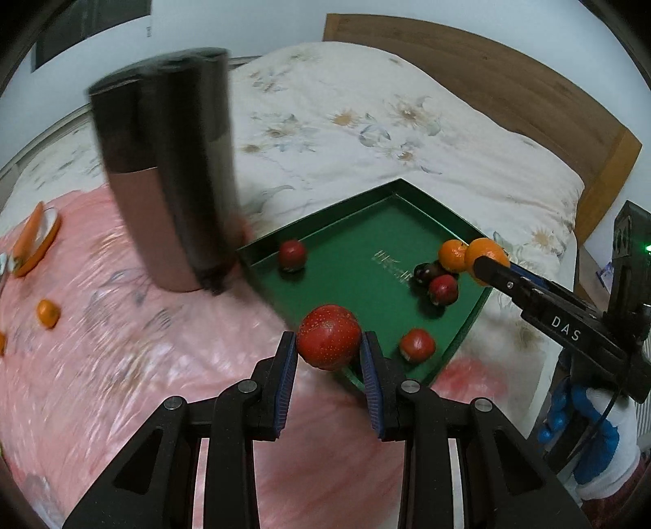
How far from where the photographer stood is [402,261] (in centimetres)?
30.4

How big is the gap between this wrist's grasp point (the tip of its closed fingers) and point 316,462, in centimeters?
10.5

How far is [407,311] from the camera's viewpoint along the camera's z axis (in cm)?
25.6

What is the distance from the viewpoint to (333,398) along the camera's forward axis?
185mm

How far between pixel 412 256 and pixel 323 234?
0.389ft

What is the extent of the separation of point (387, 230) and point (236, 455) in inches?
12.92

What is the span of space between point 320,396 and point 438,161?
1.761 ft

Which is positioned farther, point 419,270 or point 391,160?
point 391,160

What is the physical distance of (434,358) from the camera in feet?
0.722

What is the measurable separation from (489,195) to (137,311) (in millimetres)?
632

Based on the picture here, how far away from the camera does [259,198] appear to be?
34.0 centimetres

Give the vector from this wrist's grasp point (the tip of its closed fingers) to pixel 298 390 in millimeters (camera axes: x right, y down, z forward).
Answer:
(-22, 59, 56)

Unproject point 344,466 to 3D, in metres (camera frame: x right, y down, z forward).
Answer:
(0.013, 0.143, 0.145)

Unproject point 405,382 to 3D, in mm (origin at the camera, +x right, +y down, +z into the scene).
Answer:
(27, 37, 78)

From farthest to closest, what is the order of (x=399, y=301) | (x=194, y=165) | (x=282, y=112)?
1. (x=282, y=112)
2. (x=399, y=301)
3. (x=194, y=165)

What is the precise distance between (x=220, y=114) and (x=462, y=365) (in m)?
0.306

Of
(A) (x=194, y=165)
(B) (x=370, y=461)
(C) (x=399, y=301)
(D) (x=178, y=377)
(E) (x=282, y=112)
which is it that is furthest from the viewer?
(E) (x=282, y=112)

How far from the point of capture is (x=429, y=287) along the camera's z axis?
0.254 meters

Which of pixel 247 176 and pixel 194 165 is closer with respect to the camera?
pixel 194 165

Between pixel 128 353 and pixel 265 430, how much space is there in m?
0.213

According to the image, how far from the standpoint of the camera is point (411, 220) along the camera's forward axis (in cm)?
36.3

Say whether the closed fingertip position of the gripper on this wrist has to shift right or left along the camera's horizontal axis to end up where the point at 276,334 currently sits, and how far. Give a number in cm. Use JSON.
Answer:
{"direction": "left", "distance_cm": 4.5}

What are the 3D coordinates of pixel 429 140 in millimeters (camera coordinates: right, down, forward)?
(264, -342, 534)

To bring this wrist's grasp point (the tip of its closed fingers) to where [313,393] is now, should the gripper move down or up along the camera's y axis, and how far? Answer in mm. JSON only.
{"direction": "down", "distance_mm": 61}

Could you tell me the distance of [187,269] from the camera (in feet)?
0.743

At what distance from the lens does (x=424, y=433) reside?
5.5 centimetres

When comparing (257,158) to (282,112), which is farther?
(282,112)
